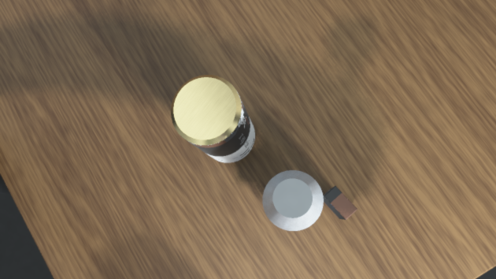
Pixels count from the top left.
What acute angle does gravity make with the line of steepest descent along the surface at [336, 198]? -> 90 degrees.
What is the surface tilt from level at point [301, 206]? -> 0 degrees.
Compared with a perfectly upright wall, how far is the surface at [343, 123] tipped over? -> 90 degrees.
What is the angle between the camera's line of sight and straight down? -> 14 degrees.
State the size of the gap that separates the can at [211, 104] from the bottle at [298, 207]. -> 5.3 cm.
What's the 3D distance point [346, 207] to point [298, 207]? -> 11.2 cm.
